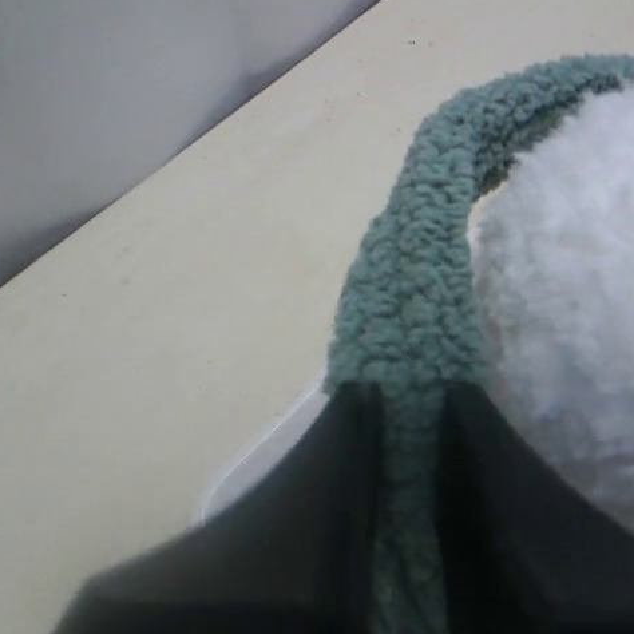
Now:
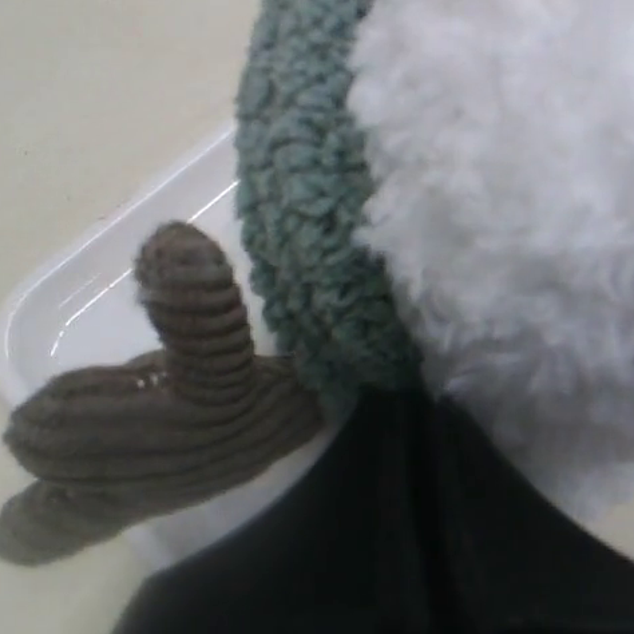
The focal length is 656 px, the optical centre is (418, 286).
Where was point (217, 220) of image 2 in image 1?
hidden
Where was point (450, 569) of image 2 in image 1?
on the gripper
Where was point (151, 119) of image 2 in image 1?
[305, 324]
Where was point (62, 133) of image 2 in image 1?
[234, 341]
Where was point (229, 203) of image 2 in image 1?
hidden
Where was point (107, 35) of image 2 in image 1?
[267, 260]
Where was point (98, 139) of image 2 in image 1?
[263, 344]
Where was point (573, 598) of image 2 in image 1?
on the gripper
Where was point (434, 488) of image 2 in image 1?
on the gripper
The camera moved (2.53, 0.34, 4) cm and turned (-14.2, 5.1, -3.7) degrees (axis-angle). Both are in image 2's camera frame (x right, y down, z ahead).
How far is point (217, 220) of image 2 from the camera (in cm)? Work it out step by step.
In image 1: hidden, so can't triangulate
Estimated depth: about 25.4 cm
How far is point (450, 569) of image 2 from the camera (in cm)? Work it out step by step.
In image 1: it moves with the camera, so can't triangulate
Estimated depth: about 6.3 cm
